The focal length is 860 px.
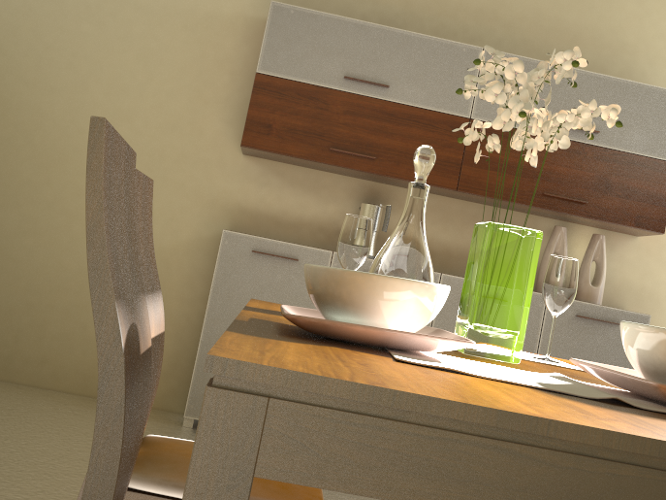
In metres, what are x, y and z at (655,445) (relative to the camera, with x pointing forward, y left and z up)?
(0.82, -0.31, -0.19)

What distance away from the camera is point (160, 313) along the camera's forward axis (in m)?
1.87

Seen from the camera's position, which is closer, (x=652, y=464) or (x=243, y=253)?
(x=652, y=464)

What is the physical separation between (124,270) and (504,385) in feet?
1.74

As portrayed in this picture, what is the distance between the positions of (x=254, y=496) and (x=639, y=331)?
740mm

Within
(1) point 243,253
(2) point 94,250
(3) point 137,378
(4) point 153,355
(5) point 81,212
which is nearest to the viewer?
(2) point 94,250

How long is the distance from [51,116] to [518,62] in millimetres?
3687

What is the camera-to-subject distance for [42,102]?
4.72m

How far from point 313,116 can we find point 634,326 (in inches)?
132

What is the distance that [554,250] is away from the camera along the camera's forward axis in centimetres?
468

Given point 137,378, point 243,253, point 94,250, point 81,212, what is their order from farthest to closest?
point 81,212, point 243,253, point 137,378, point 94,250

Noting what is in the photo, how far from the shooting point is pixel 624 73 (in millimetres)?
4937

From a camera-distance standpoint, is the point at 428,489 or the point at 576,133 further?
the point at 576,133

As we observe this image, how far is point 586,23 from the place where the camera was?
4.93m

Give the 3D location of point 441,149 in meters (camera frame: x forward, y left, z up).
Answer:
(4.51, -0.57, 0.53)

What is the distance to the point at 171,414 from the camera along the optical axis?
4.69m

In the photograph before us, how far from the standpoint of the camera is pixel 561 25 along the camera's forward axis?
194 inches

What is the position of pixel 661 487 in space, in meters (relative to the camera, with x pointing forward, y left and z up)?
(0.83, -0.32, -0.23)

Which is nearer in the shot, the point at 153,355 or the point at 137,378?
the point at 137,378

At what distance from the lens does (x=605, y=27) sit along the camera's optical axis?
4.94 m

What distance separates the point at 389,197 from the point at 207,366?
161 inches

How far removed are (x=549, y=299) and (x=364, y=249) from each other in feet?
1.38

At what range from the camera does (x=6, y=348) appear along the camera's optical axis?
468 centimetres
